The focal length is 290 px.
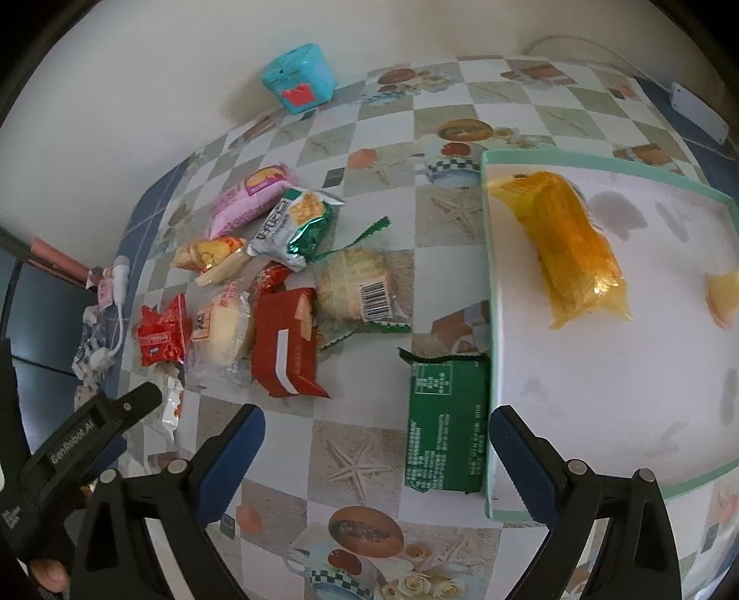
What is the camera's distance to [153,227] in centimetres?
39.2

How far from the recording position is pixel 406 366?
17.5 cm

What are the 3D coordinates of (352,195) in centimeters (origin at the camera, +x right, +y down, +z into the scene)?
(-2.0, -11.3, 23.0)

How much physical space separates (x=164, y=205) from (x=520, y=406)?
619 millimetres

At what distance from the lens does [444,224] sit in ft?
0.63

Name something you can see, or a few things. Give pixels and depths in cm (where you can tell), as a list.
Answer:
- green packet (446, 427): 13.4 cm
- tray (490, 286)
- yellow packet (566, 247): 12.0 cm

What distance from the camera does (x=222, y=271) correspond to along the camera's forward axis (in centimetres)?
22.6

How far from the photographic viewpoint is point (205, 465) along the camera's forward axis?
65mm

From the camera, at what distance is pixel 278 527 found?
0.17 metres

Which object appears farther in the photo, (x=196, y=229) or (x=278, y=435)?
(x=196, y=229)

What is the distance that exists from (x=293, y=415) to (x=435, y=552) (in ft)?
0.45

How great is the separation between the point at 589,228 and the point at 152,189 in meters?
0.82

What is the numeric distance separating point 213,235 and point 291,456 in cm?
21.1

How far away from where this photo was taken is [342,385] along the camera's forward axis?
186mm

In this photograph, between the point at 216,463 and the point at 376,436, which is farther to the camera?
the point at 376,436

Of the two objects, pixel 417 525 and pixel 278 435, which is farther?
pixel 278 435

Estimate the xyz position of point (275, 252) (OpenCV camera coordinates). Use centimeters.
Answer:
(-7.8, -5.7, 20.9)

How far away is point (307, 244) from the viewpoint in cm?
21.3
